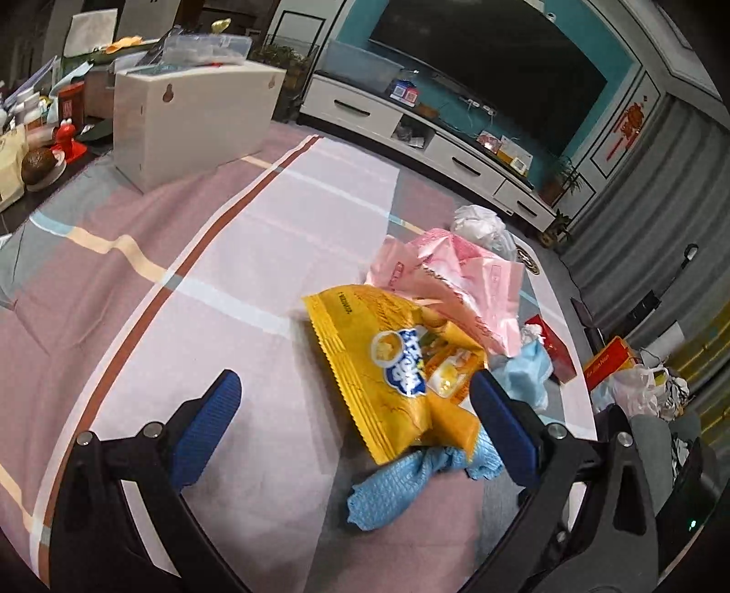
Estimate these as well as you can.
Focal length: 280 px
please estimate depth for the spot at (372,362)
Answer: 13.7 centimetres
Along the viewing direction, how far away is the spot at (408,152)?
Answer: 161.7 centimetres
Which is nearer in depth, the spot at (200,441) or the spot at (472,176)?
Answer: the spot at (200,441)
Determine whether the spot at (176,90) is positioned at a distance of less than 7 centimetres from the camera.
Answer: no
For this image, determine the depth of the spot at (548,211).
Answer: 174.2 centimetres
